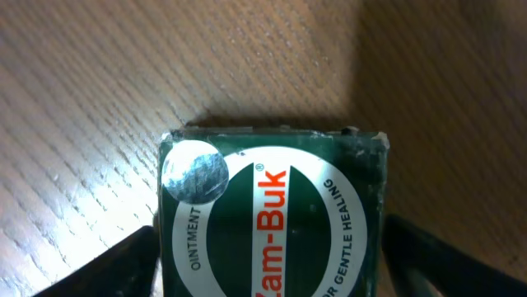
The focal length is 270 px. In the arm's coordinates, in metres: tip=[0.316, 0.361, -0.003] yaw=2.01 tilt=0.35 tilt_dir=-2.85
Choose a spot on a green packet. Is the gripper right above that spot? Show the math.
Green packet: pixel (281, 239)
Where the gripper would land: (260, 245)
Error right in the image ≈ 0.004 m
Error up in the image ≈ 0.011 m
Image right, in the arm's axes = (cos(yaw), sin(yaw)) = (cos(2.01), sin(2.01)) = (-0.425, 0.905)
Image up, in the arm's axes = (-sin(yaw), cos(yaw)) = (-0.905, -0.425)
Move = error right × image right + error up × image up = 0.004 × (-0.425, 0.905) + 0.011 × (-0.905, -0.425) = (-0.012, -0.001) m
New position = tip + move = (0.316, 0.361) + (-0.012, -0.001) = (0.304, 0.360) m
Length of the move = √((-0.012)² + (-0.001)²) = 0.012 m
Lined up (within 0.02 m)? 0.012 < 0.02, so yes
